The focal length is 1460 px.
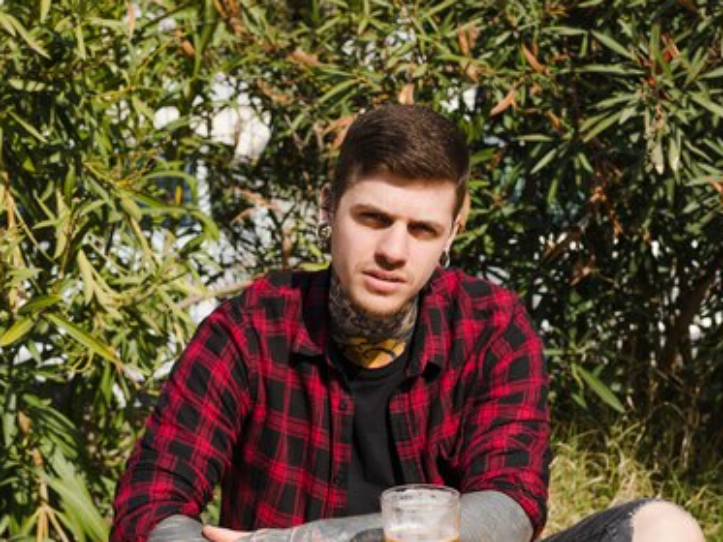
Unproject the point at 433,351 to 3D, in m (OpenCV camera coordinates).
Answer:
(0.11, 0.12, 2.23)

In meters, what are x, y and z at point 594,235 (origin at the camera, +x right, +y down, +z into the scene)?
(0.61, -0.09, 3.87)

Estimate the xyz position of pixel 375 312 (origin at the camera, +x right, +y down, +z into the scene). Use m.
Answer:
(0.02, 0.06, 2.14)

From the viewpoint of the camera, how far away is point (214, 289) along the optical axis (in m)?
3.82

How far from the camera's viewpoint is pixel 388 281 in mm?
2086

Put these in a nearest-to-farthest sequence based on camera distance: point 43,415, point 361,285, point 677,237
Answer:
point 361,285 → point 43,415 → point 677,237

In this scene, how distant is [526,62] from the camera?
3.65 metres

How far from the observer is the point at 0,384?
9.89ft

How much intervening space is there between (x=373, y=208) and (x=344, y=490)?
50cm

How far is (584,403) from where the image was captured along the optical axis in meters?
3.84

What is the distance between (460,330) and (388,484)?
27 cm

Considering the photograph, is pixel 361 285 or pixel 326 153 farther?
pixel 326 153

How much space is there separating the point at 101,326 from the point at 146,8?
2.71 feet

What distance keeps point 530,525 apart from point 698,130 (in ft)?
6.22

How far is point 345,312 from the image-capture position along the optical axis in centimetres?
219

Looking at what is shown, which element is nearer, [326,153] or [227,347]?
[227,347]

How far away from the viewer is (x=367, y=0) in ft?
12.0

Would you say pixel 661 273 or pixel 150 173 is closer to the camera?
pixel 150 173

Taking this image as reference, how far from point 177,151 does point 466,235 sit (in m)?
0.76

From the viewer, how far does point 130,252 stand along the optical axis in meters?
3.33

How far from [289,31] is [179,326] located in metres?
1.24

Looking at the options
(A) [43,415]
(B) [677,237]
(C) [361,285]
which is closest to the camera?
(C) [361,285]

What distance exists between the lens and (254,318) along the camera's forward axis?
225 centimetres
